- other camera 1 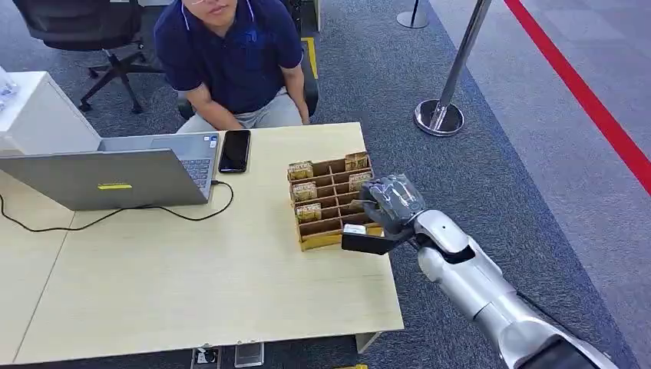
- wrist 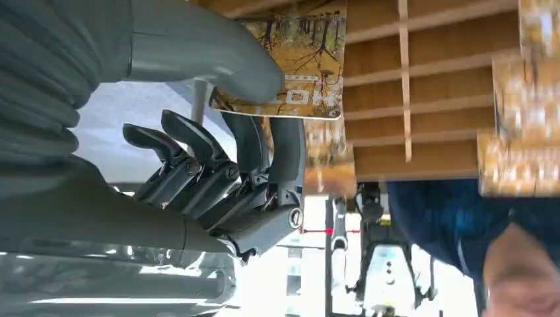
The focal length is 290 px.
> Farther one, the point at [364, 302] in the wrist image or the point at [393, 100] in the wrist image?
The point at [364, 302] in the wrist image lies farther out.
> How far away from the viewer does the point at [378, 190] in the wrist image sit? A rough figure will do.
It's roughly 181 cm from the lens.
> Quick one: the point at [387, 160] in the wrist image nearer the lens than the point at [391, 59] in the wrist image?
no
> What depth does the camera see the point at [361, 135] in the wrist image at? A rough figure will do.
About 19 cm.
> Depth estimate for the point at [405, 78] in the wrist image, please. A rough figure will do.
Depth: 15 cm.
